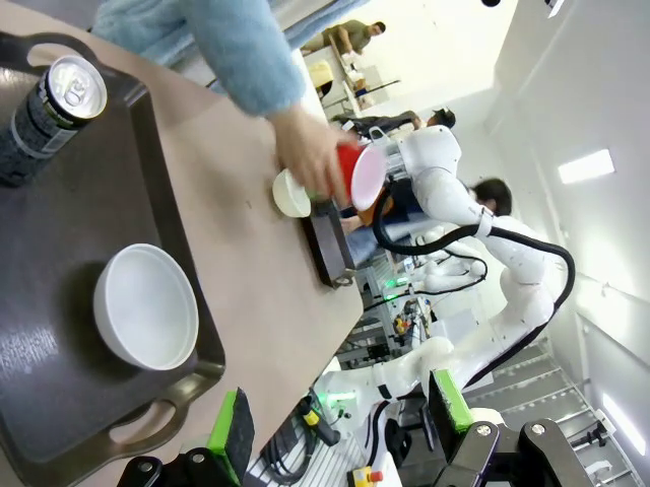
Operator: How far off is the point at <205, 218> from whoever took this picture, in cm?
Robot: About 51.0 cm.
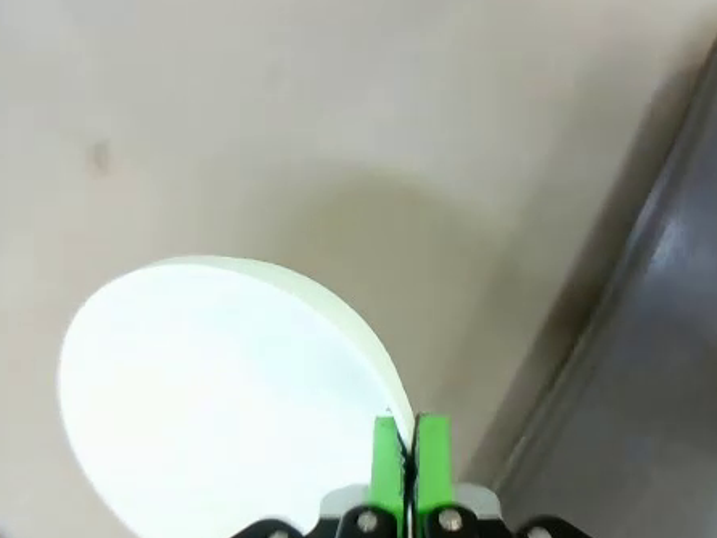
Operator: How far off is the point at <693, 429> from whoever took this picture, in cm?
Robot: About 24.2 cm.
